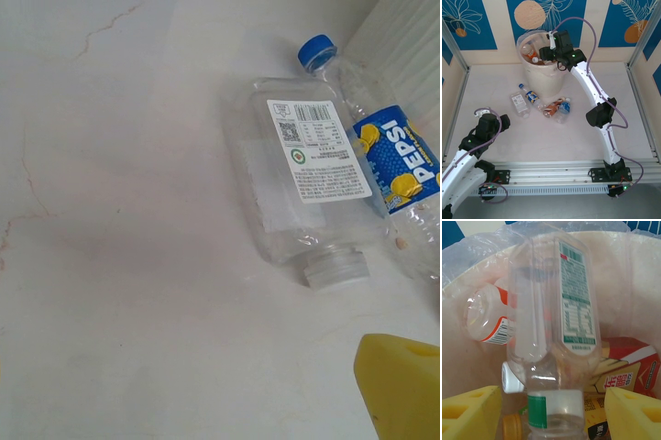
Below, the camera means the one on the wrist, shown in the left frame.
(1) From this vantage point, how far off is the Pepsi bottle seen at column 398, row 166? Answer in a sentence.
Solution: The Pepsi bottle seen at column 398, row 166 has a depth from the camera of 27.5 cm.
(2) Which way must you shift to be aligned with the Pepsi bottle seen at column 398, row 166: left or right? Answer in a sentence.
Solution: Compared with the jaws, the Pepsi bottle seen at column 398, row 166 is off to the right.
